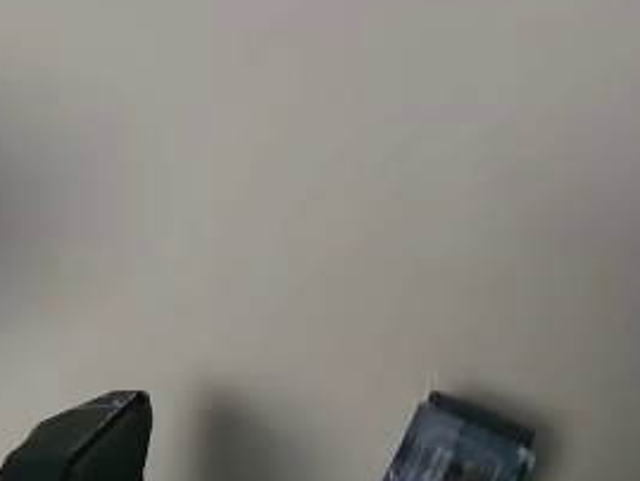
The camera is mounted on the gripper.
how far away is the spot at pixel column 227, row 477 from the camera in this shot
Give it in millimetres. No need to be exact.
128
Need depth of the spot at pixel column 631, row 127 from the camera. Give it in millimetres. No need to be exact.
135
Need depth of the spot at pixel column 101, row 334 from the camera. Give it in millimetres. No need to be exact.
137
